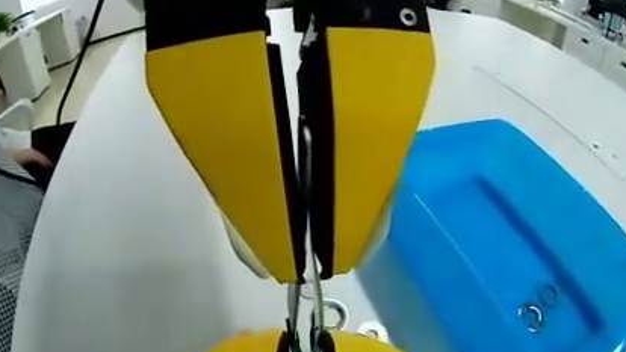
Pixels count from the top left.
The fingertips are 0.8 inches off the table.
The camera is 6.0 inches above the table.
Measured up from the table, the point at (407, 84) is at 5.1 inches.
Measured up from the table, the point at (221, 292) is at 0.0 inches.
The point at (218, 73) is 5.2 inches above the table.
